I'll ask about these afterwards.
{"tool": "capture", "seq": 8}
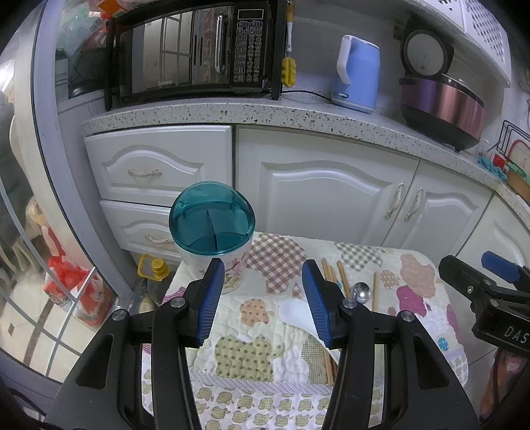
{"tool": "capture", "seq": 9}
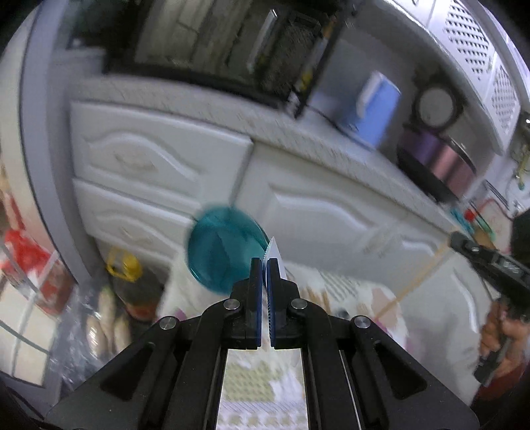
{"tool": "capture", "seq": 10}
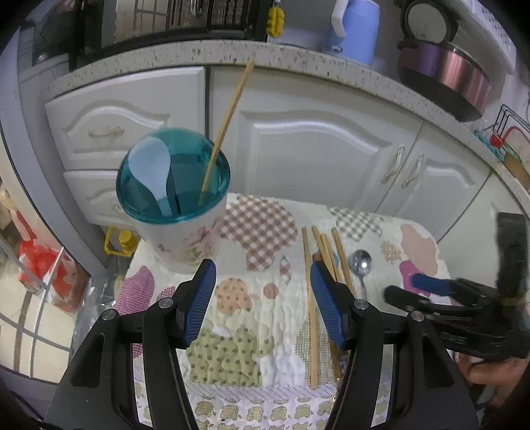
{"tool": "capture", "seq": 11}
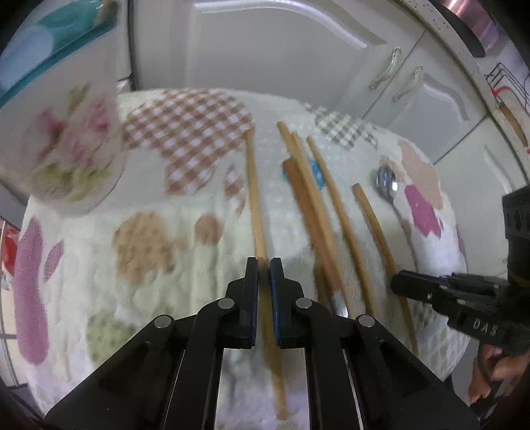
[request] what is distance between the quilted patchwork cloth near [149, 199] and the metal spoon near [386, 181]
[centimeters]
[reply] 22.8
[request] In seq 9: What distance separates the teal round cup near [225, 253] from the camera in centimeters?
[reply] 27.8
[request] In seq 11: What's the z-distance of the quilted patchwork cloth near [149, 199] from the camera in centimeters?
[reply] 13.2
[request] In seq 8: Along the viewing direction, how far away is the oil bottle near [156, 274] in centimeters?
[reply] 53.4
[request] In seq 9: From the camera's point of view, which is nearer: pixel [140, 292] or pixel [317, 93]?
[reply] pixel [140, 292]
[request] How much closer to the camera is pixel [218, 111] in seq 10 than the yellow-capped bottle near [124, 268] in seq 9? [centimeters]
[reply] 12.0
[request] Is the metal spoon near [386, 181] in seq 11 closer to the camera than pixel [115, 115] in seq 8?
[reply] Yep.
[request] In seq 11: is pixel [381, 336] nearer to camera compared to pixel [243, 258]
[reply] Yep.
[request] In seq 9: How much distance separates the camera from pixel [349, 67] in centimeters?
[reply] 57.3
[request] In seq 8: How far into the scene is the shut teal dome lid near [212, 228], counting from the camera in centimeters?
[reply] 31.2
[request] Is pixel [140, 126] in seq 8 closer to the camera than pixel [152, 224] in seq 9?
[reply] Yep.
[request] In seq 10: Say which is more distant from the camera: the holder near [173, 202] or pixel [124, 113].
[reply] pixel [124, 113]
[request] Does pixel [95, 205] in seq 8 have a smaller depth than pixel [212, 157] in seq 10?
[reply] Nope.
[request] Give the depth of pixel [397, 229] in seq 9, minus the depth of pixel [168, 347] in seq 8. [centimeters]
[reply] 43.4
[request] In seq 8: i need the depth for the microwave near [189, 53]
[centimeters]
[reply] 35.2
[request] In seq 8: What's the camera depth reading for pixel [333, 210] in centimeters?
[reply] 48.9
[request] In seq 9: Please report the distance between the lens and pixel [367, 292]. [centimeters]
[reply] 45.4
